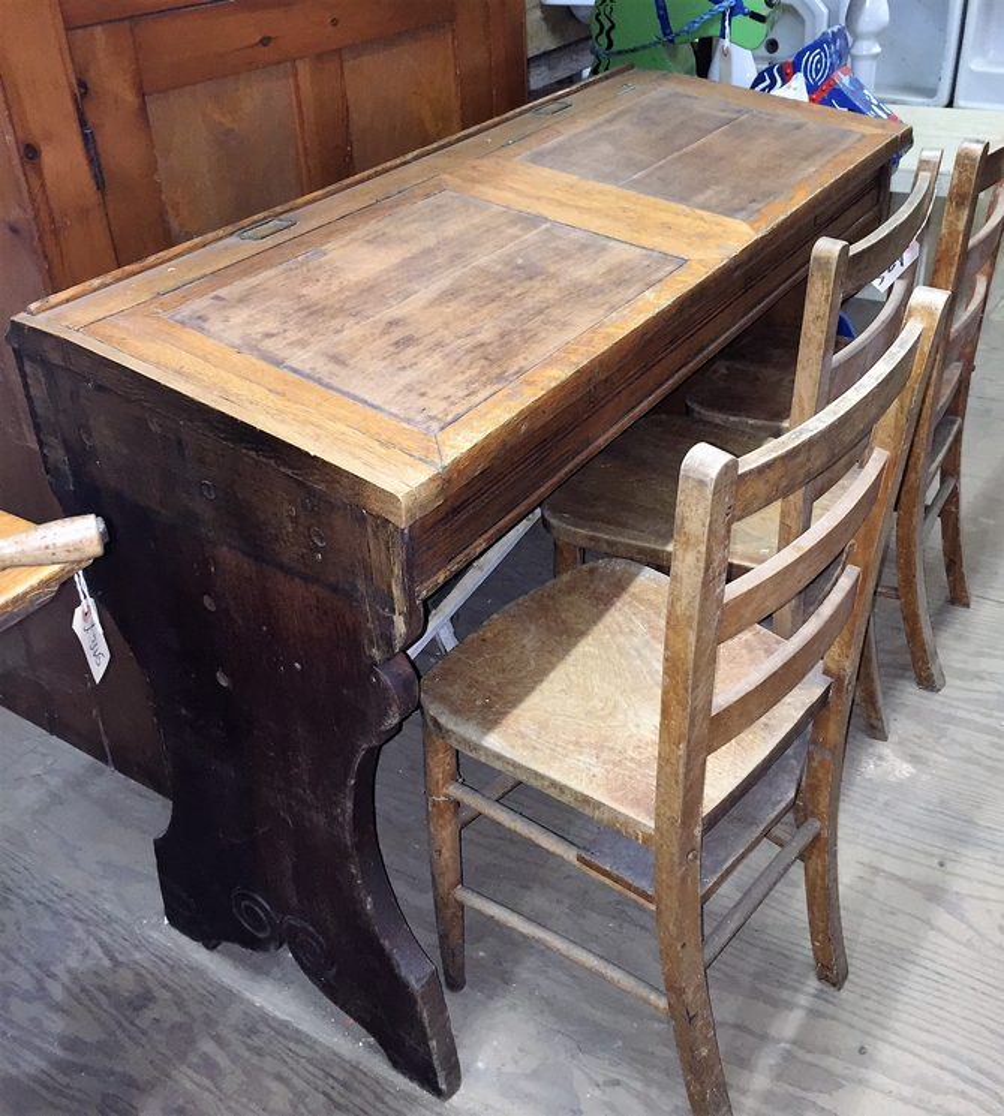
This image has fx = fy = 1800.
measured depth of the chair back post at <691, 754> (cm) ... 165
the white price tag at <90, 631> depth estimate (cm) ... 183
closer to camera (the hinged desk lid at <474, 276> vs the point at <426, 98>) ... hinged desk lid at <474, 276>
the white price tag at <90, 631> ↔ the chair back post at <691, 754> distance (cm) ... 63
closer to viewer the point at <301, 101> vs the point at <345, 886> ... point at <345, 886>
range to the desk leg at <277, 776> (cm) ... 190
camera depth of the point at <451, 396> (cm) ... 171
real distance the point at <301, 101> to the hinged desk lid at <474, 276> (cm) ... 44
